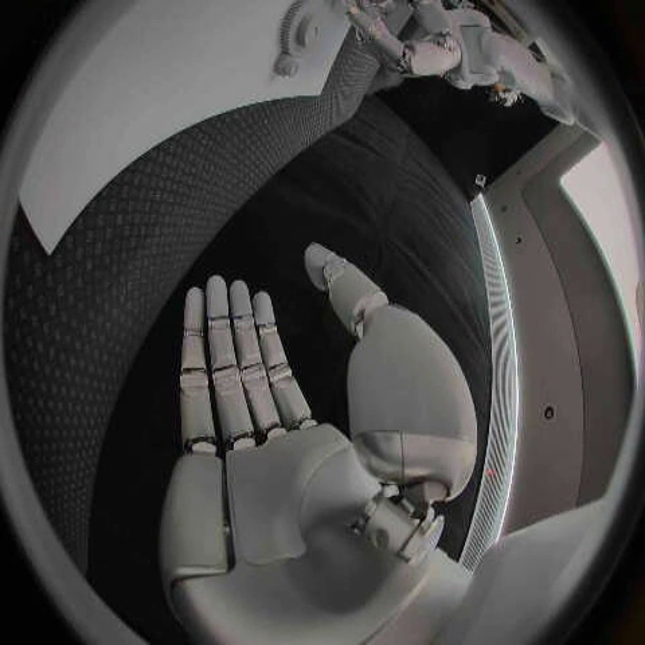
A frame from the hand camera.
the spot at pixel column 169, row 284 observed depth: 0.178m
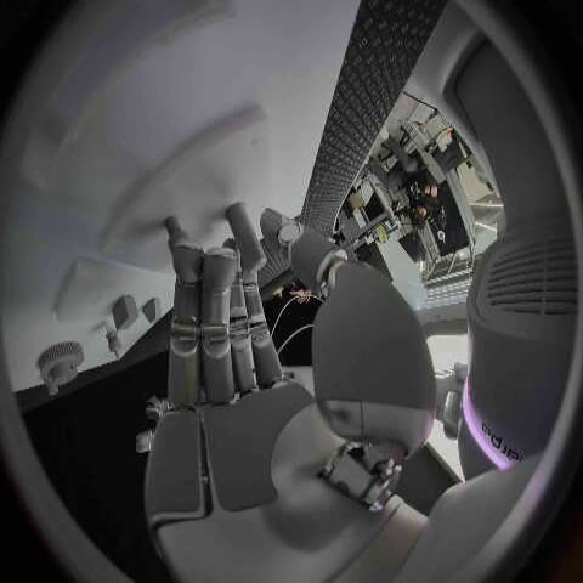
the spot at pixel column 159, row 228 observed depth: 0.083m
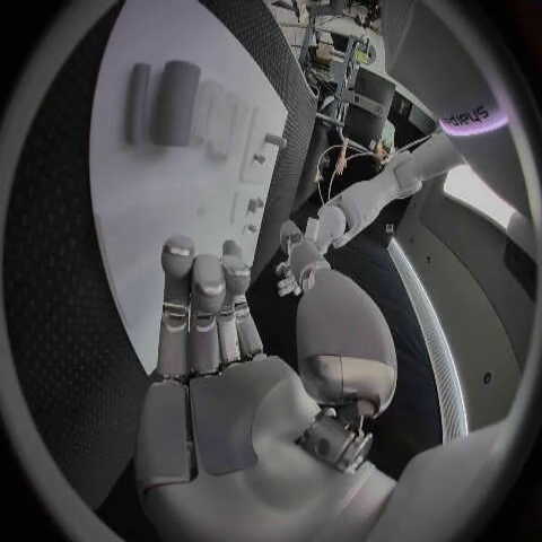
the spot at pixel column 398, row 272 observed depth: 1.991m
